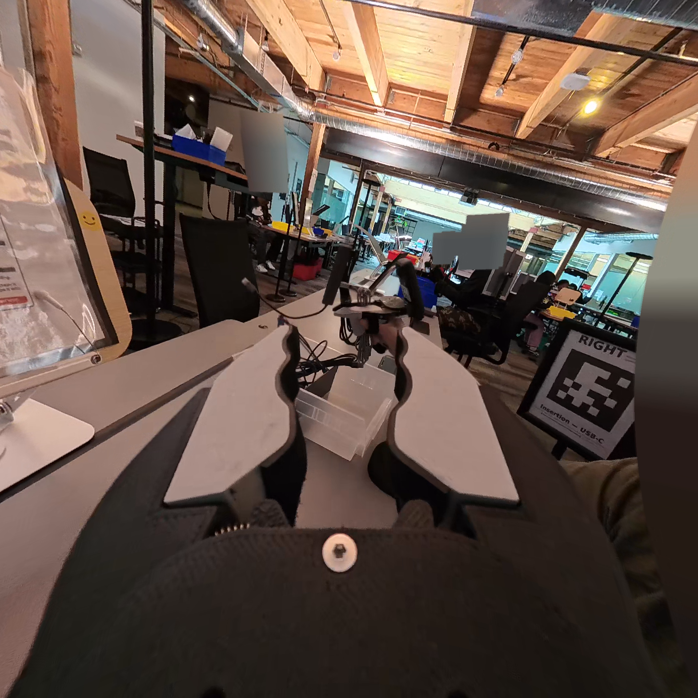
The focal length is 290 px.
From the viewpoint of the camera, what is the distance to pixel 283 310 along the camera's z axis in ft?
4.190

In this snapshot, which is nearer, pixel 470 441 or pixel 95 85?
pixel 470 441

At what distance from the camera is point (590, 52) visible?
2.737m

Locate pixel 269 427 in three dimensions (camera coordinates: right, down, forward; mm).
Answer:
(-21, 21, 78)

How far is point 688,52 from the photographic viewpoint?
2730 mm

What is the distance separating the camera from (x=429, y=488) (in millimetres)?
65

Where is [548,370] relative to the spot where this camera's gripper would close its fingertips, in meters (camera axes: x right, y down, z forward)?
(0.546, 0.068, 0.656)

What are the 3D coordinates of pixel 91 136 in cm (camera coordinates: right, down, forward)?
(-338.3, -279.9, 385.1)

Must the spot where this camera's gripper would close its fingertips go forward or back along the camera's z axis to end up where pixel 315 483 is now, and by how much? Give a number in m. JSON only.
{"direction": "forward", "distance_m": 0.318}

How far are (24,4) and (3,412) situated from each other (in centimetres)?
302.0

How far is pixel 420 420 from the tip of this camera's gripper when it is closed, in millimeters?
73

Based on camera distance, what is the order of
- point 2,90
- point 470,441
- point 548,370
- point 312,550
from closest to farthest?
point 312,550 → point 470,441 → point 2,90 → point 548,370

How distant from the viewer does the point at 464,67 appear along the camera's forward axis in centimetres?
348.7

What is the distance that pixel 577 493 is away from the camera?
0.063 metres

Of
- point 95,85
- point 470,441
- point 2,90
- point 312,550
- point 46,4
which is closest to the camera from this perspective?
point 312,550

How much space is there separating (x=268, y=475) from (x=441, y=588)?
0.132 ft

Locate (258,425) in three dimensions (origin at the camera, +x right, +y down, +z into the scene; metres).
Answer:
(-0.024, 0.021, 0.078)

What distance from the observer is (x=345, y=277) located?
52.6 cm

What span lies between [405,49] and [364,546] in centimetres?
584.7

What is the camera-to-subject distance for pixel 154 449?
2.84 inches

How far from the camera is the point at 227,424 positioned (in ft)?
0.259

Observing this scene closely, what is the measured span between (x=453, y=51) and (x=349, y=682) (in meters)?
5.652

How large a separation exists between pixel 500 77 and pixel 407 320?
4656mm

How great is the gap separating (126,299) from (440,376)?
2.834 m

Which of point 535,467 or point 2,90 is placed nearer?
point 535,467

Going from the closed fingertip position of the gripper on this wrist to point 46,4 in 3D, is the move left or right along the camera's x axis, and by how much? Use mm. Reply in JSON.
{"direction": "left", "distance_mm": 1875}

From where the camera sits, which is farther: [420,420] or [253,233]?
[253,233]
